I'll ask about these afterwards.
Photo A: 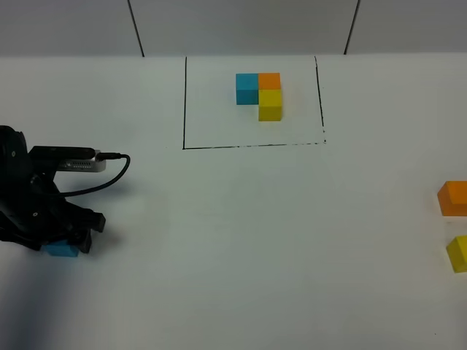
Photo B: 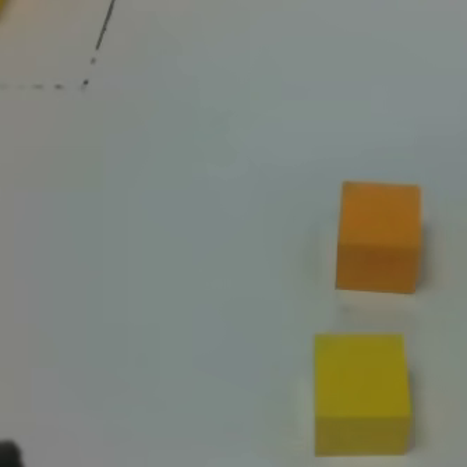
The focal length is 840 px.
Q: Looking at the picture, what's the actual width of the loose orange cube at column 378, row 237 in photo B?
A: approx. 3.9 centimeters
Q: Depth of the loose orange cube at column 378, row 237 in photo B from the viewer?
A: approx. 40.2 centimeters
